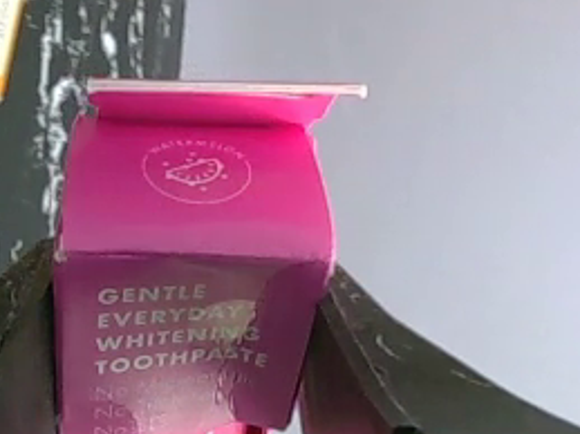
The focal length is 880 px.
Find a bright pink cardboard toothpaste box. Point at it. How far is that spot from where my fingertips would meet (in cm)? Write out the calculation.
Where the fingertips would meet: pixel (189, 262), depth ≈ 14.9 cm
Bright pink cardboard toothpaste box: pixel (193, 236), depth ≈ 11.1 cm
Forward = object depth − fingertip depth = 11.1 − 14.9 = -3.8 cm
Right of the fingertips ≈ 0.1 cm
Down from the fingertips ≈ -0.8 cm
Straight-line distance = √(forward² + right² + down²) = √((-3.8)² + 0.1² + (-0.8)²) = 3.9 cm
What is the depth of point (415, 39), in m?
0.773
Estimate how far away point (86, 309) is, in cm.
11.4
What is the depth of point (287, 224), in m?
0.114
